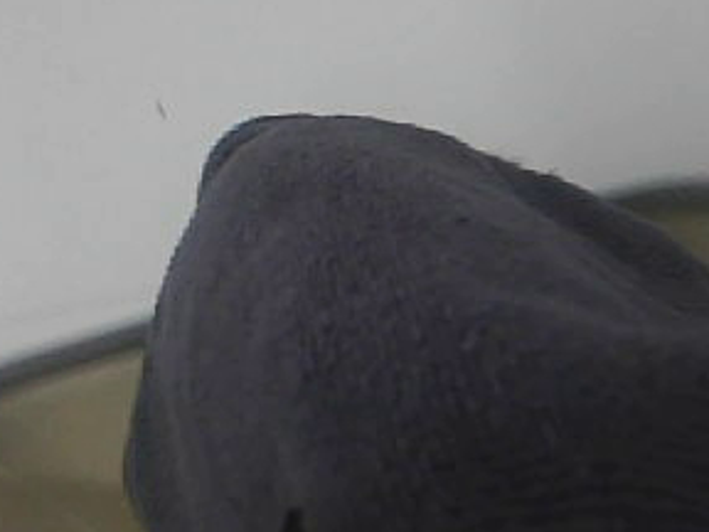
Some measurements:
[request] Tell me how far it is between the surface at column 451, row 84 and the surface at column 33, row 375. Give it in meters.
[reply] Around 0.257m.
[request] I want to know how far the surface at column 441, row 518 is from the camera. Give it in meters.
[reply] Around 0.099m.
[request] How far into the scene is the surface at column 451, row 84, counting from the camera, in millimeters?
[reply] Around 569mm.
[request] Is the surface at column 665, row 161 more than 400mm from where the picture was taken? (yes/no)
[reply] Yes.
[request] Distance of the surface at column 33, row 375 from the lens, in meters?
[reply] Around 0.396m.
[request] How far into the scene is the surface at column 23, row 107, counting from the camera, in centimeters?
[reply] Around 59.1cm.
